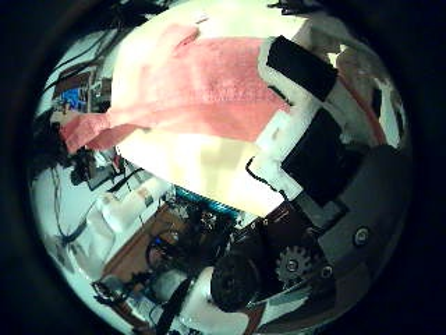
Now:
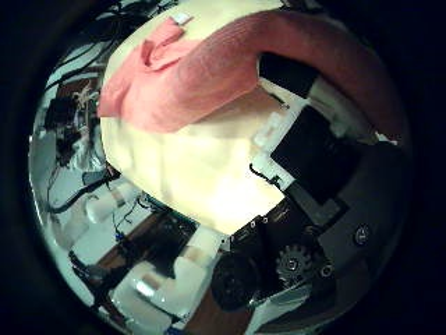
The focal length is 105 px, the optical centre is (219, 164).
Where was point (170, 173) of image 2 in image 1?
[231, 167]
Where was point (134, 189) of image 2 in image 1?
[163, 185]
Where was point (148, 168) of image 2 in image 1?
[196, 161]
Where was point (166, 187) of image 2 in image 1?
[219, 181]
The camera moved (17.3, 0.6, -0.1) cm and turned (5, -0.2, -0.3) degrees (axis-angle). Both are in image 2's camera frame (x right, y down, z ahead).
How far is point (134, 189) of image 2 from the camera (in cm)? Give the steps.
Same point in image 1: (163, 185)
Lens distortion: too large to triangulate
Depth ≈ 43.1 cm
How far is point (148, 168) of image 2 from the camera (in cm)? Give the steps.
Same point in image 1: (196, 161)
Lens distortion: too large to triangulate
Depth ≈ 31.9 cm
